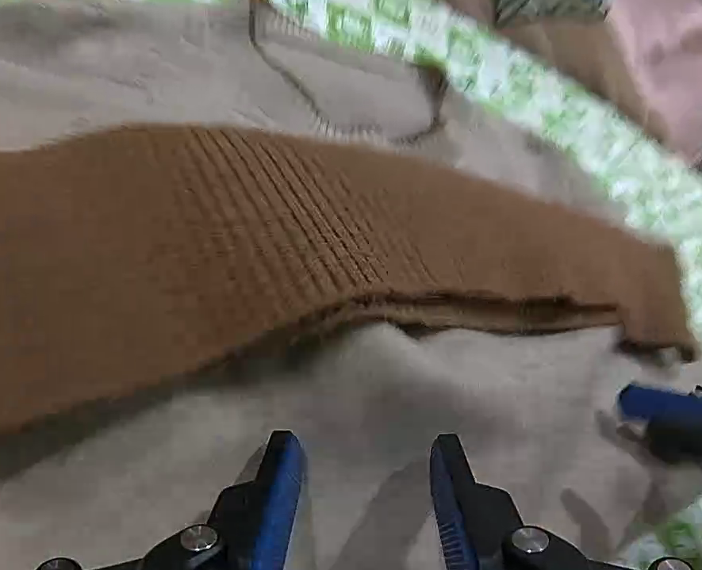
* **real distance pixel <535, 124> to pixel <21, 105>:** 37.5cm.
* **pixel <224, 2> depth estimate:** 23.0cm.
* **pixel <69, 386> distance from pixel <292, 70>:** 21.1cm.
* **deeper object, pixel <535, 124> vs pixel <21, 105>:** Pixel <535, 124>.
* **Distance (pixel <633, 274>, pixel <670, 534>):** 15.9cm.
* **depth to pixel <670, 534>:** 20.6cm.
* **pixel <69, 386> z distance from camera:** 8.8cm.
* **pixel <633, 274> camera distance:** 26.6cm.
